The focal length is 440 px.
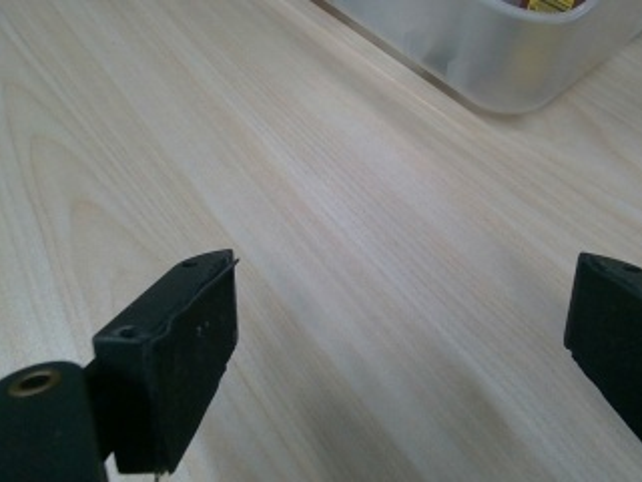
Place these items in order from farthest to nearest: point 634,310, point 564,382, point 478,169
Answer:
point 478,169
point 564,382
point 634,310

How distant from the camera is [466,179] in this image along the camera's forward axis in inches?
6.40

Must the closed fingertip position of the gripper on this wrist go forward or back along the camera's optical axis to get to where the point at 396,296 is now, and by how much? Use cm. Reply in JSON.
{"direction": "forward", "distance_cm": 2.8}

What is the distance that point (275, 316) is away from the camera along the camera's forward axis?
139mm

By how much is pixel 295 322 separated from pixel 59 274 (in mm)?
81

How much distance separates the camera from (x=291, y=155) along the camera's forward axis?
174 mm

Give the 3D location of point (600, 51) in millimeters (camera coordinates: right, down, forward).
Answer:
(120, -81, 176)

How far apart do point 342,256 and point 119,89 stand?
0.428 feet

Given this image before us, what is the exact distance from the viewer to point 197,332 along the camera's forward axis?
0.076m

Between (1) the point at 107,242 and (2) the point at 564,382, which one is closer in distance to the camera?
(2) the point at 564,382

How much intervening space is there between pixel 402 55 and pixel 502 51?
0.210 feet

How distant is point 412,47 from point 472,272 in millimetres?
104

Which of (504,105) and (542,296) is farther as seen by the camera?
(504,105)

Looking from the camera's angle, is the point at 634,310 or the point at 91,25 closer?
the point at 634,310

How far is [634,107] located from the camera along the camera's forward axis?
179mm

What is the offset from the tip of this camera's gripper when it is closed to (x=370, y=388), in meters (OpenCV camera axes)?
(-0.004, 0.036, 0.014)

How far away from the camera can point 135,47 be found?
0.709ft

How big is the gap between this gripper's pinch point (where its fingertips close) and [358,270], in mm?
35

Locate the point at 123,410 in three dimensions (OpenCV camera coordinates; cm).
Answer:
(-2.8, 2.4, 6.5)

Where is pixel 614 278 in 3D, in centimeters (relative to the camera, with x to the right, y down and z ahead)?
(5.4, 0.7, 7.6)

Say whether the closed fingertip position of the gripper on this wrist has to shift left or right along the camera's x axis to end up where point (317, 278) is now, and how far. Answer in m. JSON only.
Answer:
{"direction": "left", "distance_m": 0.019}

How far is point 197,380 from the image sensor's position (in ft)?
0.250

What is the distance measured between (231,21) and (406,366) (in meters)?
0.190

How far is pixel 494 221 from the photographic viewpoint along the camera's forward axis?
152 millimetres

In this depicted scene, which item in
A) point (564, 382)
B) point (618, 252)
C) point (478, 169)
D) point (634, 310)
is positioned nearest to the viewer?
point (634, 310)

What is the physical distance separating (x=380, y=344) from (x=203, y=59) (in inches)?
6.19

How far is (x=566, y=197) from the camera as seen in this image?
15.6cm
